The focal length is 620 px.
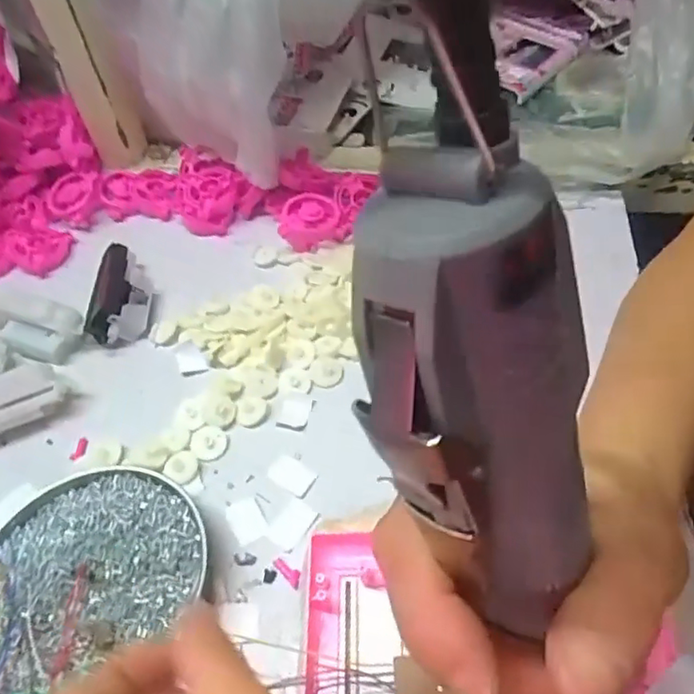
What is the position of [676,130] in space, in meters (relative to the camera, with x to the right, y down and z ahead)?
(0.285, -0.187, 0.534)

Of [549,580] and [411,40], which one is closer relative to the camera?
[549,580]

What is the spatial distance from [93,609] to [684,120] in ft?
1.900

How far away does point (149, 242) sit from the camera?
1.803 feet

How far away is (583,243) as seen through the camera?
516 millimetres

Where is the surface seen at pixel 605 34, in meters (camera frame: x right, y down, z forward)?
(0.283, -0.341, 0.674)

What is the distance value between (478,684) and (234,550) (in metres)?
0.251

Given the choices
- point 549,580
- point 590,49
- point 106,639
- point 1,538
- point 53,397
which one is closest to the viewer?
point 549,580

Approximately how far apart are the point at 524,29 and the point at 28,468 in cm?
66.3

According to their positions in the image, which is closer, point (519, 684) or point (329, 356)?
point (519, 684)

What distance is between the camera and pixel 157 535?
353 millimetres

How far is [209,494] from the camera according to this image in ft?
1.274

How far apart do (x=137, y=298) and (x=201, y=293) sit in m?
0.050

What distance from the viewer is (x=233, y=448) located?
1.341ft

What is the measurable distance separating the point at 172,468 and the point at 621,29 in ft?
2.122

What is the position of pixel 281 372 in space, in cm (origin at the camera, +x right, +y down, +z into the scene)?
(-4.7, 1.9, 44.0)

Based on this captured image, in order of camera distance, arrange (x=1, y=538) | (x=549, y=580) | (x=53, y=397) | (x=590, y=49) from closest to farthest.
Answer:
(x=549, y=580) → (x=1, y=538) → (x=53, y=397) → (x=590, y=49)

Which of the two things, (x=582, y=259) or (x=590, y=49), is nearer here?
(x=582, y=259)

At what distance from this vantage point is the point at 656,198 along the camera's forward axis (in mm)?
553

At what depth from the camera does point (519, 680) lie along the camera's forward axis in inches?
6.11

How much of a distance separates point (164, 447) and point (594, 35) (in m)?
0.626

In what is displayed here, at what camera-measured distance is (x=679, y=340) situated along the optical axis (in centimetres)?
28.7

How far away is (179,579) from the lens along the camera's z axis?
0.341 m
